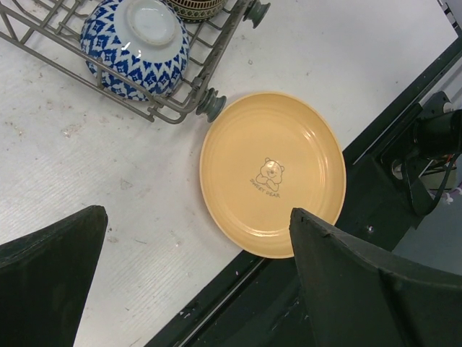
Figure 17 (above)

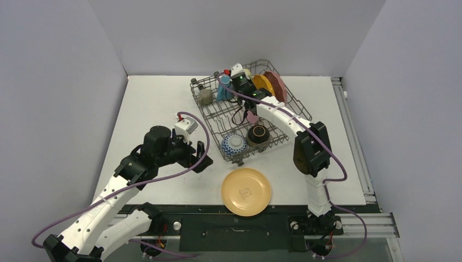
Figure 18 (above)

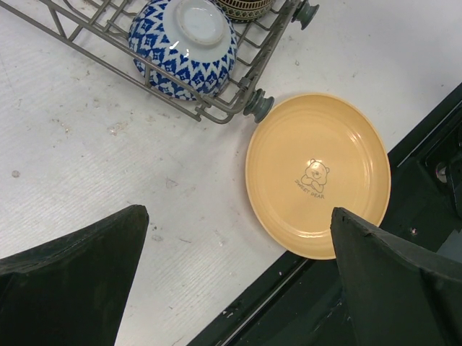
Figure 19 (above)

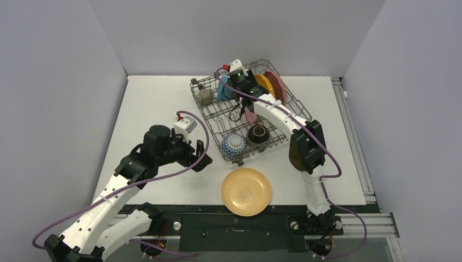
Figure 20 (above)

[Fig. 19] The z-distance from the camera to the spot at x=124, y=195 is 0.328 m.
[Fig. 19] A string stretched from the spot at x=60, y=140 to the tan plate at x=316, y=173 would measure 0.288 m.
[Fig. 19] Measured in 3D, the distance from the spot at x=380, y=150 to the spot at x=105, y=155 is 0.330 m.
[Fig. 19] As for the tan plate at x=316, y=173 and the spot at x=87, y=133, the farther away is the tan plate at x=316, y=173.
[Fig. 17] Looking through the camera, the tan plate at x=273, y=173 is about 0.402 m away.
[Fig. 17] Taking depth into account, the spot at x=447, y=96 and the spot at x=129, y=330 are 0.625 m apart.
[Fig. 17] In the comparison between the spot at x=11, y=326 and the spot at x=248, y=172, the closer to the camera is the spot at x=11, y=326.
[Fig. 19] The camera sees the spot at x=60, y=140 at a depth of 0.317 m.
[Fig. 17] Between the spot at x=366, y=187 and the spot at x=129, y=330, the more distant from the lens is the spot at x=366, y=187.
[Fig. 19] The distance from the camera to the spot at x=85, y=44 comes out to 0.333 m.
